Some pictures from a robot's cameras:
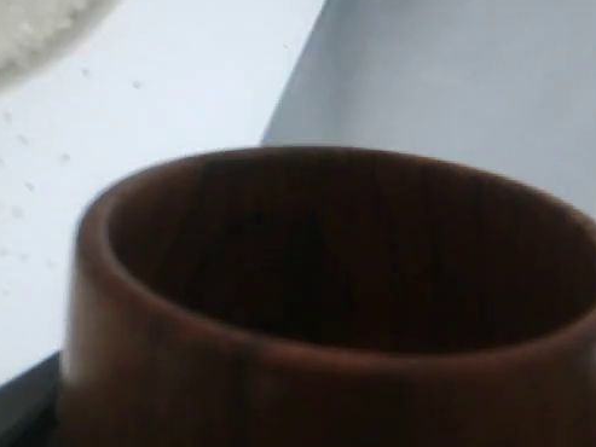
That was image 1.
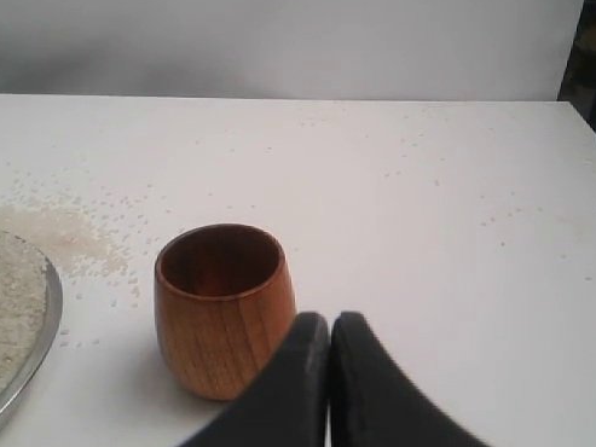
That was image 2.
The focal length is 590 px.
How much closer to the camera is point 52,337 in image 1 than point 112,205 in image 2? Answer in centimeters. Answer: 13
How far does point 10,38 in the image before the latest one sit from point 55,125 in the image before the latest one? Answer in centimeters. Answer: 10
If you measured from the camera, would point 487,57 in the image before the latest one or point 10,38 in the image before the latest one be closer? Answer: point 10,38 in the image before the latest one
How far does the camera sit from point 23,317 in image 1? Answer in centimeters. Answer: 32
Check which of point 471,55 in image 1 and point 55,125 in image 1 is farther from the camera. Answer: point 471,55 in image 1
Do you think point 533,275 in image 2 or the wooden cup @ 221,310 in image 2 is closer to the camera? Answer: wooden cup @ 221,310 in image 2
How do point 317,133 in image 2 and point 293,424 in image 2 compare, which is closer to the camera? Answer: point 293,424 in image 2
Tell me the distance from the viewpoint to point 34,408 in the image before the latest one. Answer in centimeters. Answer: 8
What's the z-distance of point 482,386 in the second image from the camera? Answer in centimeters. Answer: 34
